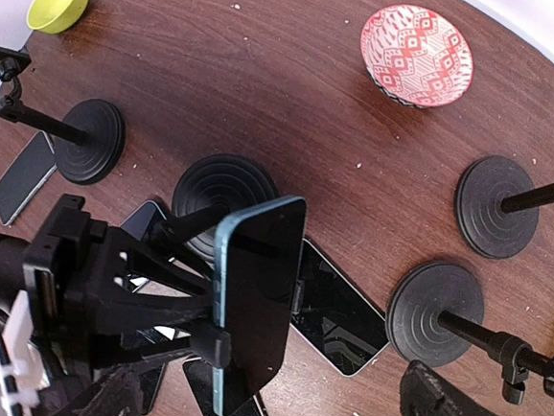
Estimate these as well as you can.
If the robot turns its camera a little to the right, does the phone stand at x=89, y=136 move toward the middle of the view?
no
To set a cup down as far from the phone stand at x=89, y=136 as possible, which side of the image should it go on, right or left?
right
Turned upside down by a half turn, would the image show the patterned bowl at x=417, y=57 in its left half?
yes
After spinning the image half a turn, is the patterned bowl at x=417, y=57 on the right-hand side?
no
